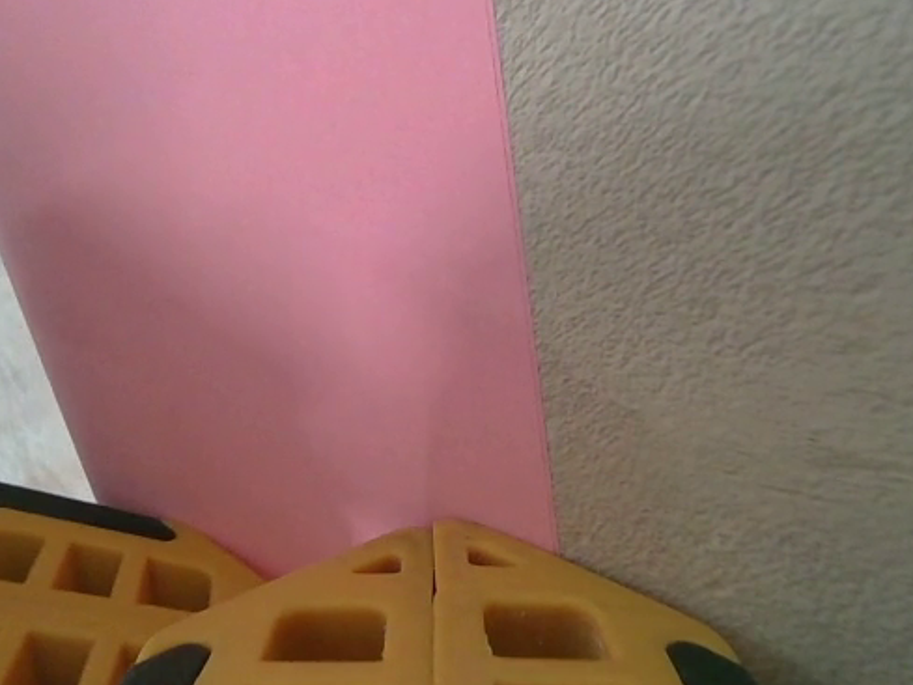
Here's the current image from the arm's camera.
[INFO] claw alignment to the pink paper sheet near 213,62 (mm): left by 27 and up by 58
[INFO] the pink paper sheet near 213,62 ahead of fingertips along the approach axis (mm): 20
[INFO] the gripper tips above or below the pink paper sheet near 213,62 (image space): below
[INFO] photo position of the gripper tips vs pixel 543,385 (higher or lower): lower
